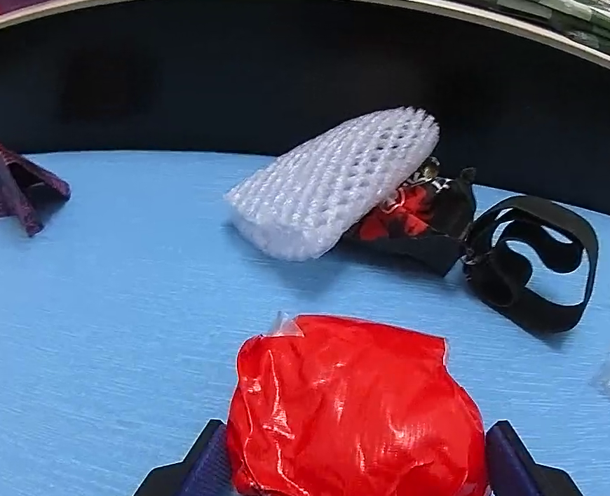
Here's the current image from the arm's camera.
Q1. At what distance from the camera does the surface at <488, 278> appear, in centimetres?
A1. 16.6 cm

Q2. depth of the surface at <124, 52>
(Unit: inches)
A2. 8.4 in

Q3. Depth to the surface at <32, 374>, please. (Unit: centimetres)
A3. 13.7 cm

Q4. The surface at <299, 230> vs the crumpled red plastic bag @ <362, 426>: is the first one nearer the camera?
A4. no

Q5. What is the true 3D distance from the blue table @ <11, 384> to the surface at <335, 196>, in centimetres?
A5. 14.7 cm

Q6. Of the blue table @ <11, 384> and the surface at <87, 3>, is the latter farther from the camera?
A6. yes

